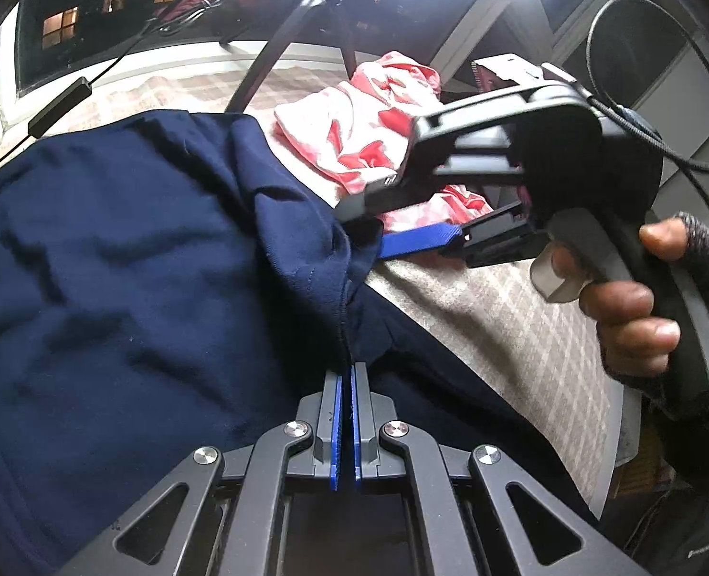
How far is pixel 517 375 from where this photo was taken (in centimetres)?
22.8

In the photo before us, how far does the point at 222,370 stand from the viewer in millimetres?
142

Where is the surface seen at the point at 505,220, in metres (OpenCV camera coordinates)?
(0.120, -0.054, 0.206)

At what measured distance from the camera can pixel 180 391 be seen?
0.421 ft

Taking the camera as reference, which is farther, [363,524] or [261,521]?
[363,524]

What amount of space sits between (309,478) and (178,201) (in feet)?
0.603

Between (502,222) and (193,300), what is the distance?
0.226 m

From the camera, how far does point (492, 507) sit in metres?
0.045

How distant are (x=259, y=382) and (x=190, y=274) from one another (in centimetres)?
7.4

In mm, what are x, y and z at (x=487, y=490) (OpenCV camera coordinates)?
(31, 46, 51)

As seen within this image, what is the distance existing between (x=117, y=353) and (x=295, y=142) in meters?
0.223

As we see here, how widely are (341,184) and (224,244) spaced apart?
121 mm

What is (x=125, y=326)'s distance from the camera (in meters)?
0.123

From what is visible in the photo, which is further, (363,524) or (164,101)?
(164,101)

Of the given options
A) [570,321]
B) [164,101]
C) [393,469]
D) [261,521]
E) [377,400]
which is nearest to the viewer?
[261,521]

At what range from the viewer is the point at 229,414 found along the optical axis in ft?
0.441

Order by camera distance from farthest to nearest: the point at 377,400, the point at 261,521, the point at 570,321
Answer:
the point at 570,321 → the point at 377,400 → the point at 261,521

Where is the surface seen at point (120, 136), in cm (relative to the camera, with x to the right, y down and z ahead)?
(-18.9, -12.4, 15.6)

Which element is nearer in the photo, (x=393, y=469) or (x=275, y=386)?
(x=393, y=469)

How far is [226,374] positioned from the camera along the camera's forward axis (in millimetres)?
143

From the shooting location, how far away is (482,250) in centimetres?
22.5

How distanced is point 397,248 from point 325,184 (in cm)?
8.4

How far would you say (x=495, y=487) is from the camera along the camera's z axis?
50 mm
